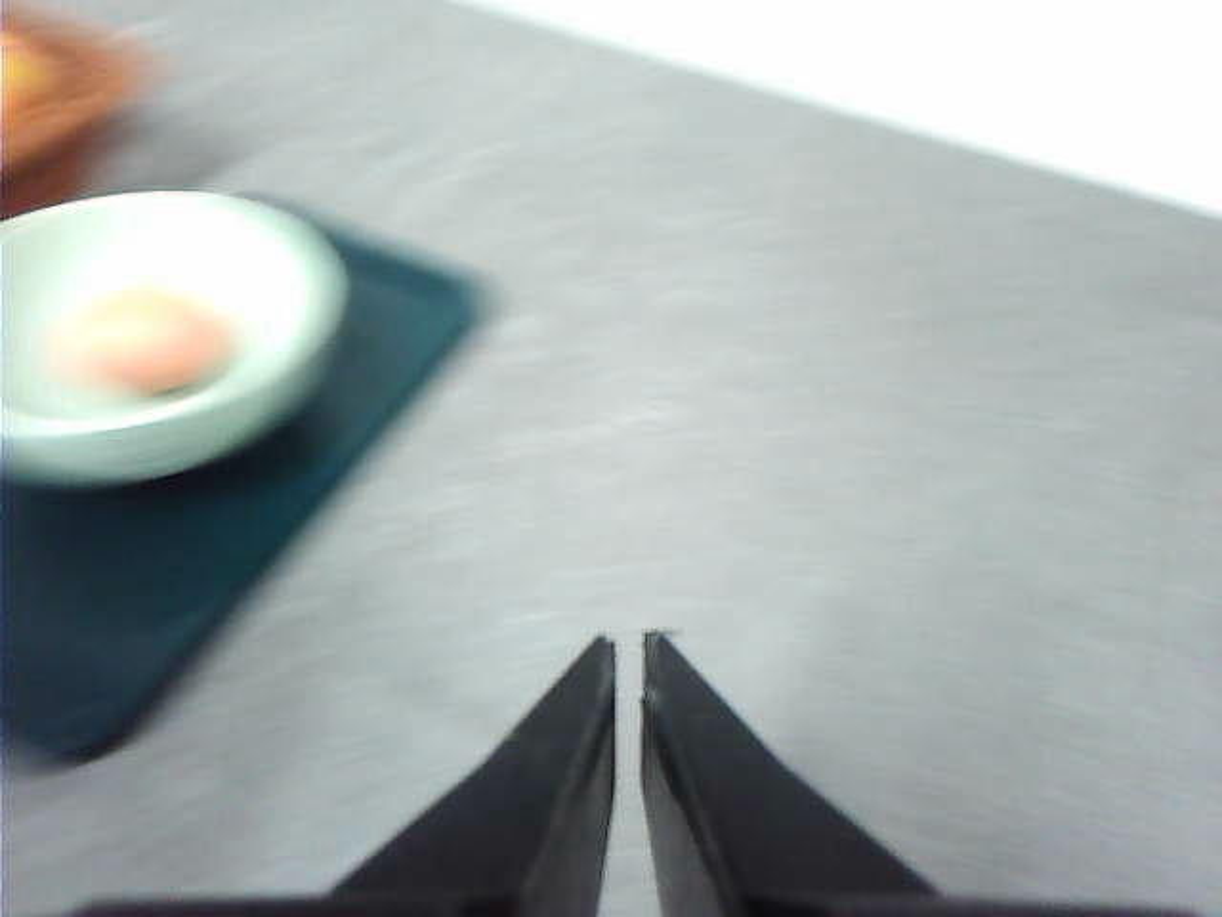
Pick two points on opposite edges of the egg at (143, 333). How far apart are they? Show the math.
Real size ≈ 4.2 cm
Endpoints: (134, 387), (151, 290)
Apparent size = √((151 − 134)² + (387 − 290)²) = 98 px
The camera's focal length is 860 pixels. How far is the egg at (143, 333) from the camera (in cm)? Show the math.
Depth = focal length × real size ÷ apparent size = 860 × 4.2 ÷ 98 = 36.9 cm
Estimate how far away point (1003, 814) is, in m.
0.30
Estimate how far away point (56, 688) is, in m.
0.27
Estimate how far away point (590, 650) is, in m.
0.12
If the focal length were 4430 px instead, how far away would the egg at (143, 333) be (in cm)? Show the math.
Depth = focal length × real size ÷ apparent size = 4430 × 4.2 ÷ 98 = 189.9 cm
